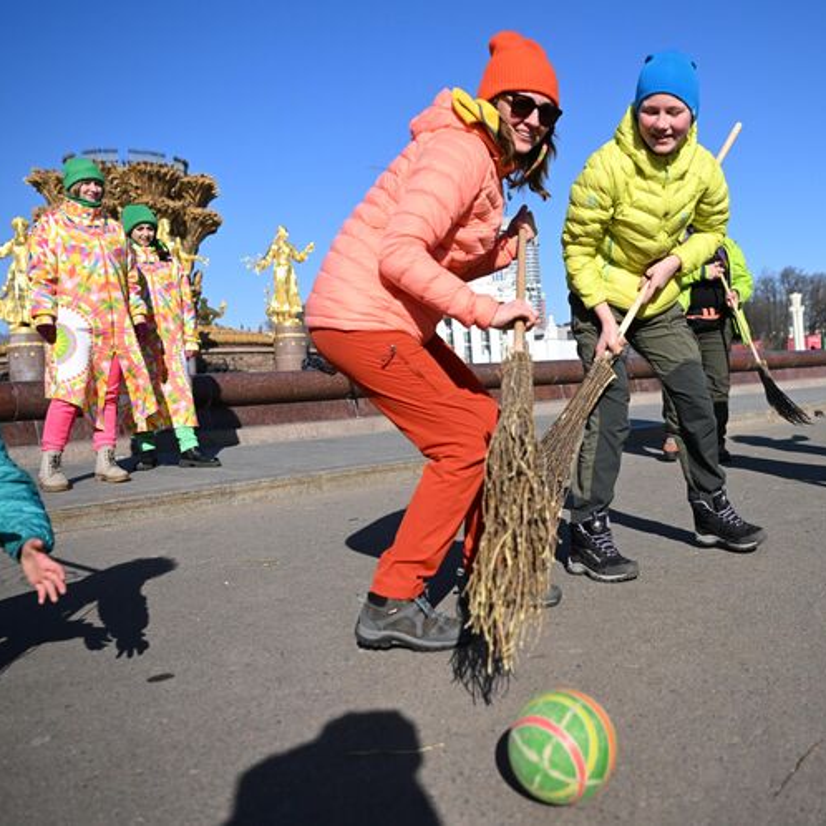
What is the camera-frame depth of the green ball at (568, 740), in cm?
208.8
